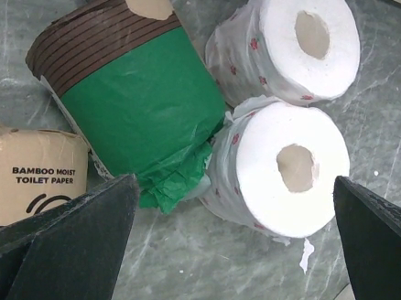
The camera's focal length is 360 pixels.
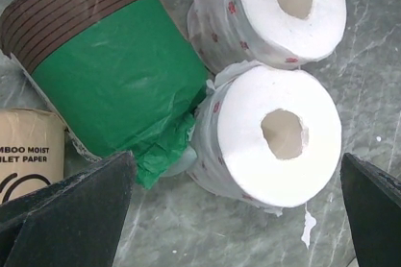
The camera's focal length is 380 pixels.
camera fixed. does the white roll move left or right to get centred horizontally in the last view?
left
